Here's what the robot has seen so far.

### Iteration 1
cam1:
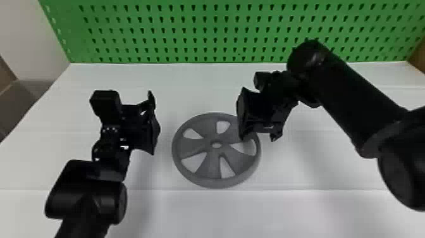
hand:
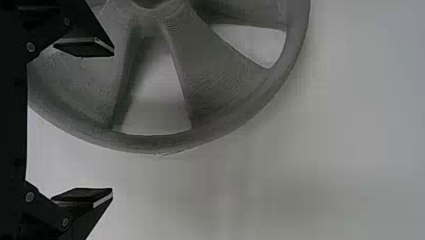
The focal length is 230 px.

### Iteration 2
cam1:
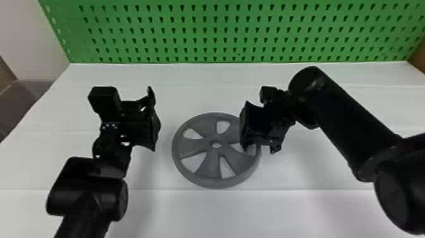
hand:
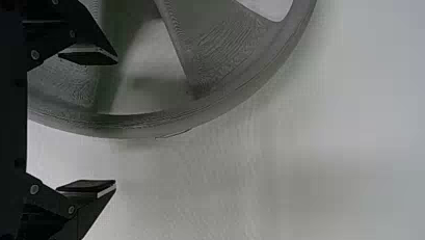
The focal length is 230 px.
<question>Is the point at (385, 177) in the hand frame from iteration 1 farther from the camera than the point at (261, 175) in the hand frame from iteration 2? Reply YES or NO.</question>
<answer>YES.</answer>
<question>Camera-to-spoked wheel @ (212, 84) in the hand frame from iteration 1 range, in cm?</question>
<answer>22.2 centimetres.</answer>
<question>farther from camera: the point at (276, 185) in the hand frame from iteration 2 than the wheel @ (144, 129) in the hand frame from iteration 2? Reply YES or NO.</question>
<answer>YES.</answer>
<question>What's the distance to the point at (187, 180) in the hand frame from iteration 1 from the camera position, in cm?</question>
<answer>23.4 centimetres.</answer>
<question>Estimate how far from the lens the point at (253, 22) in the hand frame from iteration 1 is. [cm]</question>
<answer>24.1 centimetres.</answer>
